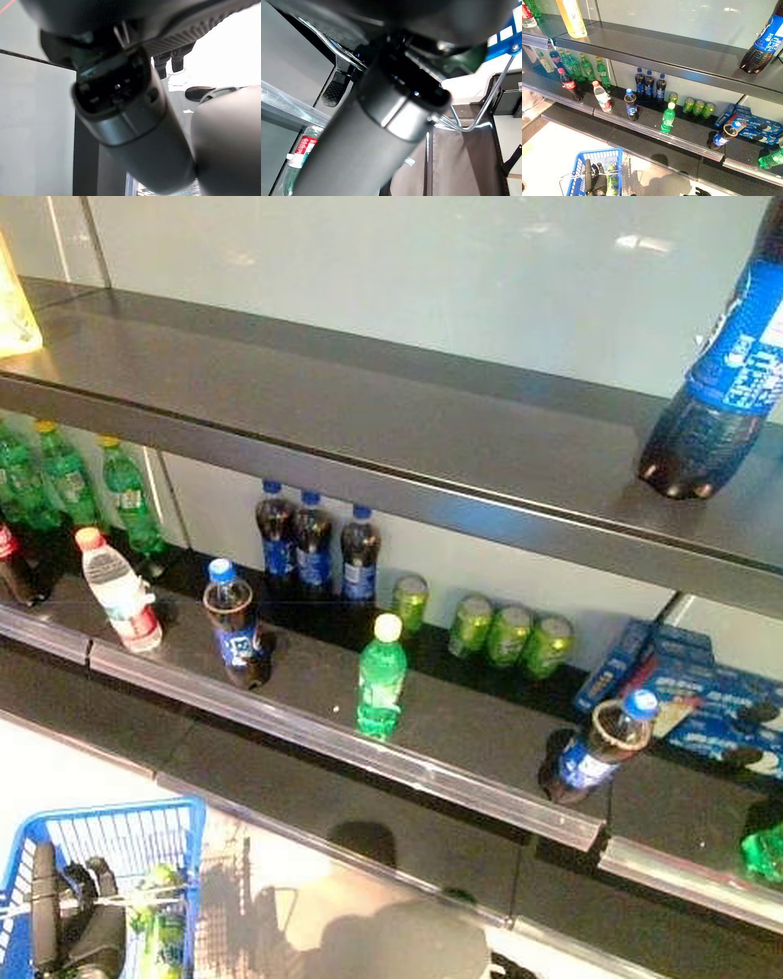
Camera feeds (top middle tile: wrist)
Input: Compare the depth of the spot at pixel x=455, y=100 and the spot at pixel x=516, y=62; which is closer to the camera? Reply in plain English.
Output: That would be the spot at pixel x=516, y=62.
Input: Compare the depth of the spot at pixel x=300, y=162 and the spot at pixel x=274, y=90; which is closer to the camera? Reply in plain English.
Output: That would be the spot at pixel x=274, y=90.
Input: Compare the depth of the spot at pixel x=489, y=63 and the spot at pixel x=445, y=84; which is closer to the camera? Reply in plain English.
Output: That would be the spot at pixel x=489, y=63.
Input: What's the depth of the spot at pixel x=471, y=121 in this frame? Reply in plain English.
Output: 107.4 centimeters.
